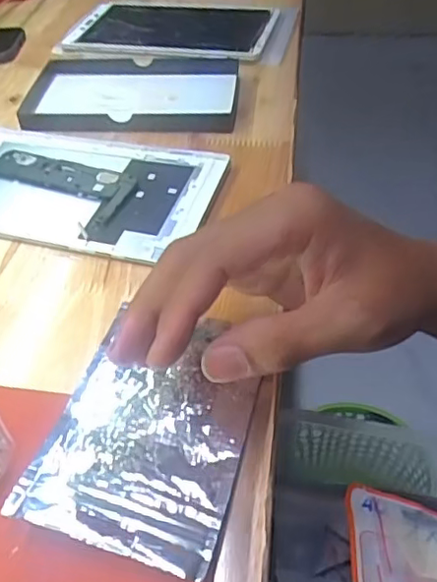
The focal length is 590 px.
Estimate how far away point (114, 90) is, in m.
0.513
